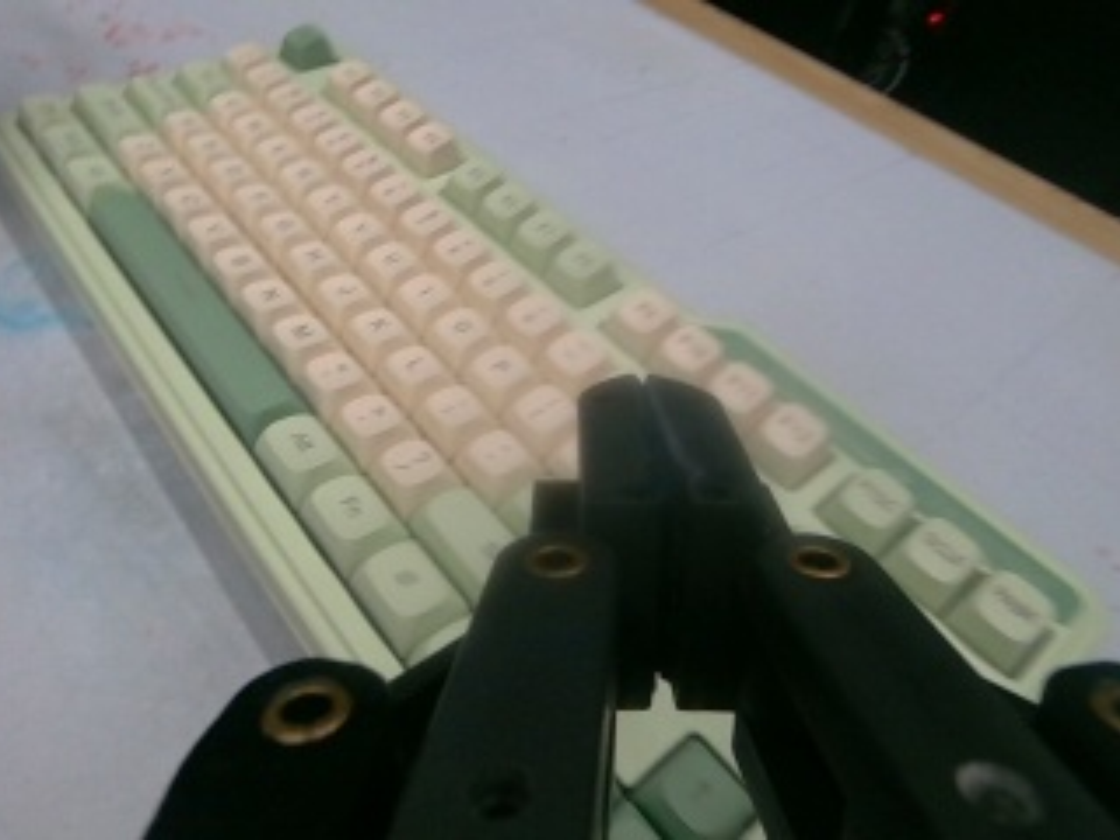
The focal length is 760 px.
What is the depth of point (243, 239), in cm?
23.6
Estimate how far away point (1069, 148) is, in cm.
151.5
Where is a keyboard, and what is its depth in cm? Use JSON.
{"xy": [365, 313], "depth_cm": 21.9}
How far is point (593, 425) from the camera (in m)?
0.092
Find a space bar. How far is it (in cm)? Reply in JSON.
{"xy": [239, 372], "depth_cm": 20.0}
